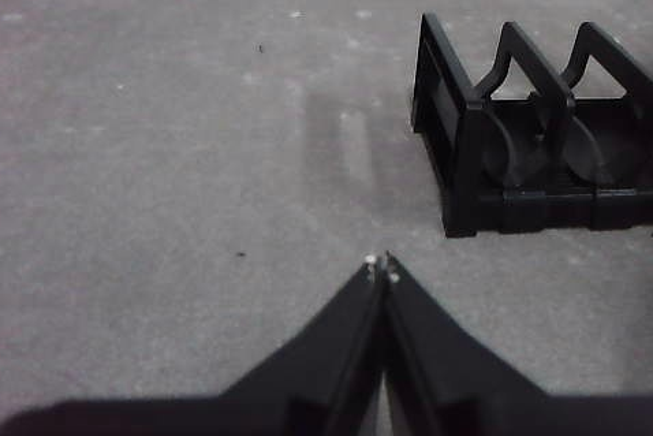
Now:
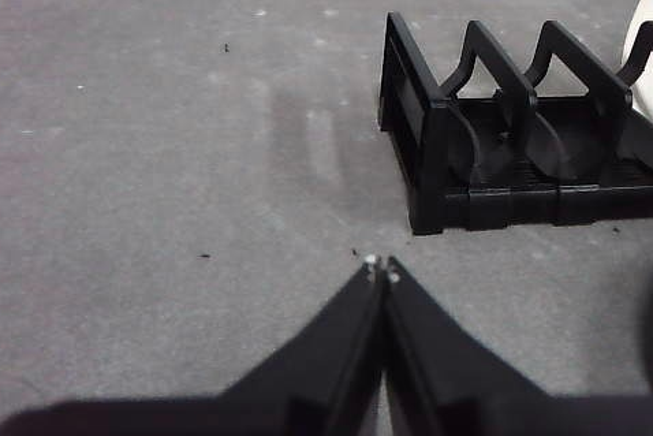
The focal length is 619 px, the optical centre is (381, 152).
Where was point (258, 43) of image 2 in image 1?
[292, 44]
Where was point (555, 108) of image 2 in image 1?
[591, 111]
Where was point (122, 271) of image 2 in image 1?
[160, 268]
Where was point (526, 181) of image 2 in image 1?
[562, 184]
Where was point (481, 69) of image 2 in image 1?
[516, 70]
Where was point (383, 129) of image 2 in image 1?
[416, 130]
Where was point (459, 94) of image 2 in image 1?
[493, 96]
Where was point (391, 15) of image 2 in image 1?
[426, 16]
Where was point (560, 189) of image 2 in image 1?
[597, 193]
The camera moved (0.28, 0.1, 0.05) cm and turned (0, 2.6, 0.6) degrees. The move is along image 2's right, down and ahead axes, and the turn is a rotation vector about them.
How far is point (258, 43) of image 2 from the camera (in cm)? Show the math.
Match in image 1: (292, 44)
Lens distortion: small
Without the rotation = (292, 44) rotated by (0, -2.6, -0.6) degrees = (262, 44)
Parallax in x = 262 − 258 = 4 px, too small to triangulate
Estimated depth ≈ 51.1 cm
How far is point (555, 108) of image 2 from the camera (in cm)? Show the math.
Match in image 1: (591, 111)
Lens distortion: small
Without the rotation = (591, 111) rotated by (0, -2.6, -0.6) degrees = (560, 110)
Parallax in x = 560 − 555 = 5 px, too small to triangulate
Estimated depth ≈ 42.8 cm
